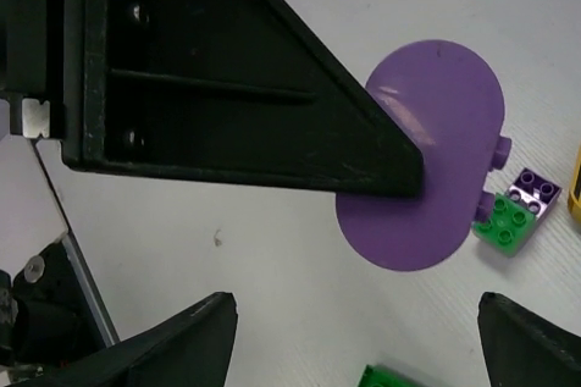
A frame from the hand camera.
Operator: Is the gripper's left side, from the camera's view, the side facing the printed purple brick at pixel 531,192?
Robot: No.
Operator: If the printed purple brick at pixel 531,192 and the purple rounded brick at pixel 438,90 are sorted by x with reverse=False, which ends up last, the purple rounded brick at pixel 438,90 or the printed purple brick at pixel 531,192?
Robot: The printed purple brick.
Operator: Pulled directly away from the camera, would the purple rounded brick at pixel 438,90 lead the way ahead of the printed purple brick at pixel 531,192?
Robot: No.
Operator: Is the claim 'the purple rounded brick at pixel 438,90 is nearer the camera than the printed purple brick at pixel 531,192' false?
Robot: No.
